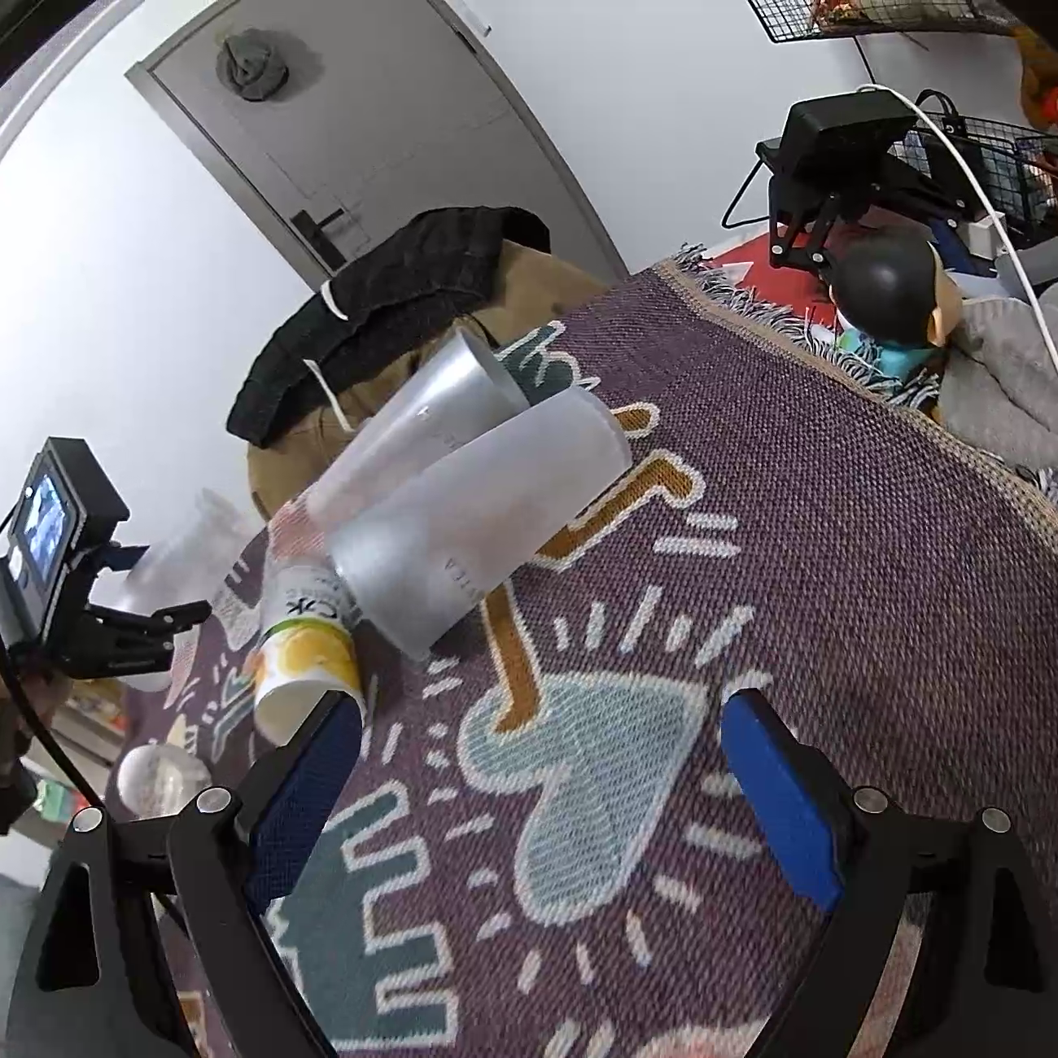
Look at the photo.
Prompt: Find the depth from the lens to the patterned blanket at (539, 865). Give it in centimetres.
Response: 16.8 cm

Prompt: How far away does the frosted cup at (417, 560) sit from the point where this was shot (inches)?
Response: 8.9 in

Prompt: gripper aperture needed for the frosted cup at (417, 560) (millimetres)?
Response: 68 mm

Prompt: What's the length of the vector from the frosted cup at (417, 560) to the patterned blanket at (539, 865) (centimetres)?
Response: 14.2 cm

